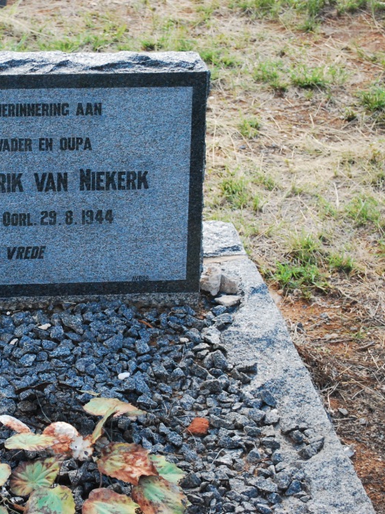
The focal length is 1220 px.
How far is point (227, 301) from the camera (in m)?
2.467
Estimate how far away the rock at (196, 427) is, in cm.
213.3
